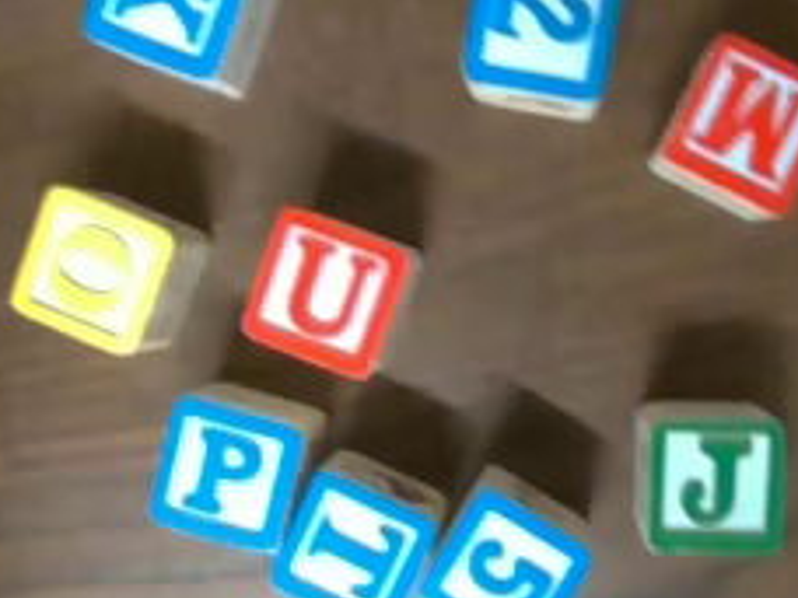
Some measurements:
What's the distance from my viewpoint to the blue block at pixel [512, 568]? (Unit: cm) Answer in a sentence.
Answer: The blue block at pixel [512, 568] lies at roughly 25.7cm from the camera.
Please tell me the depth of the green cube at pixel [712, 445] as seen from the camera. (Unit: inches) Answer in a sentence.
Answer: In this image, the depth of the green cube at pixel [712, 445] is roughly 9.9in.
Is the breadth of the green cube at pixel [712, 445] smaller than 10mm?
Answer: No
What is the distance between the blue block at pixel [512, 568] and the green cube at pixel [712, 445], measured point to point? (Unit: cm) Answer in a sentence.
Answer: The real-world distance between the blue block at pixel [512, 568] and the green cube at pixel [712, 445] is approximately 5.2cm.
